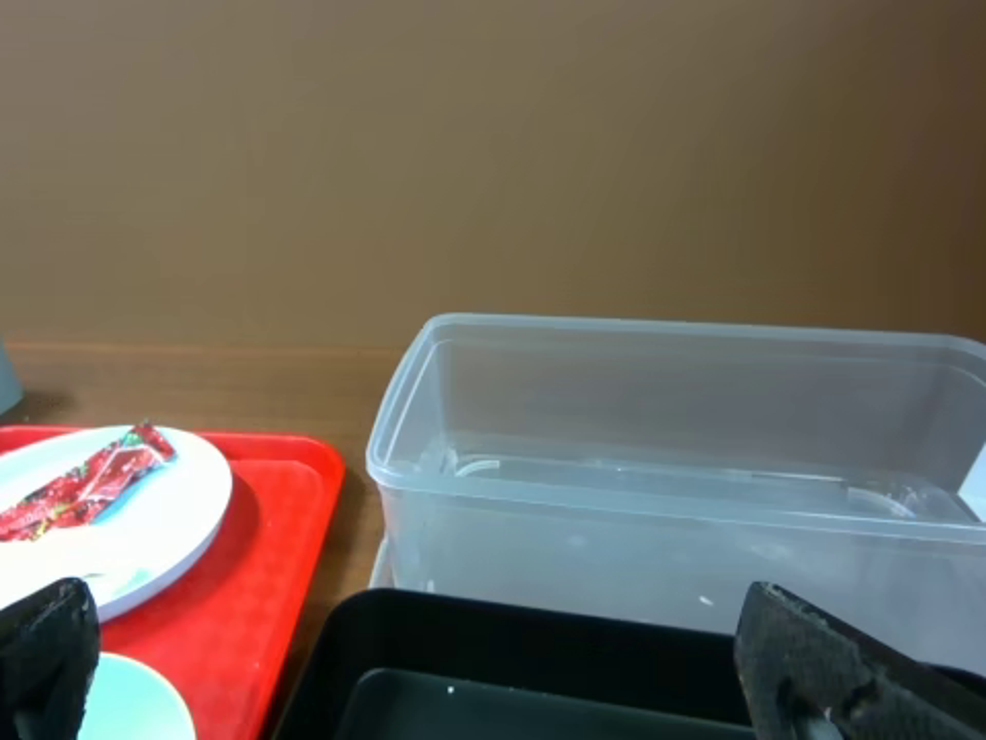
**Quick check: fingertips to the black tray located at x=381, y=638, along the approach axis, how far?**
0.149 meters

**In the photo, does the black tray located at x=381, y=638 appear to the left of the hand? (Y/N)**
Y

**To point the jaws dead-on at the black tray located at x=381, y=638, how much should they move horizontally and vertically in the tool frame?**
0.017 meters left and 0.163 meters down

